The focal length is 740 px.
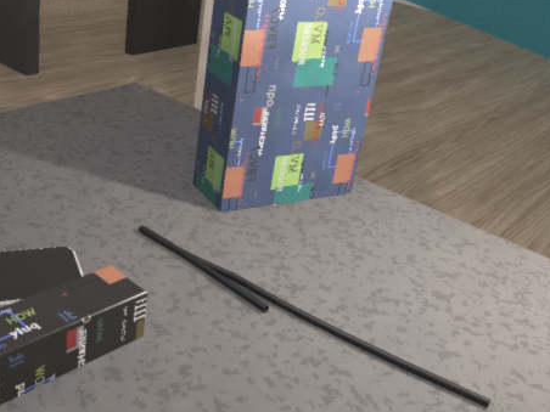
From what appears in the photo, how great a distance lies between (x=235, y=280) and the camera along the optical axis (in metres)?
0.601

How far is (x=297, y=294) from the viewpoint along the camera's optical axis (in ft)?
1.977

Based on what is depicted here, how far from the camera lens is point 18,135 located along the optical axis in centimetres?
79.4

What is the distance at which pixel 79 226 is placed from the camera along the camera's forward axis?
25.30 inches

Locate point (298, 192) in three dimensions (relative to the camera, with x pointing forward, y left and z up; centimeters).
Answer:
(74.8, -2.4, 1.4)

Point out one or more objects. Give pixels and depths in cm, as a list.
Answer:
- box (288, 78): 67.4 cm

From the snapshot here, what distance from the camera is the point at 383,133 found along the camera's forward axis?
9.272ft

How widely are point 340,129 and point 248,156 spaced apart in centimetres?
10.4

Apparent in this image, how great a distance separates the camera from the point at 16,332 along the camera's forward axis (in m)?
0.444

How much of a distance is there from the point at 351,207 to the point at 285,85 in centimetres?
15.6

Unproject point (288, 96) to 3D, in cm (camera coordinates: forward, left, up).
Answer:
(68.4, -1.3, 10.2)

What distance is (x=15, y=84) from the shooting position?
107.14 inches

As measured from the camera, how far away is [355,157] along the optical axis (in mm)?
767
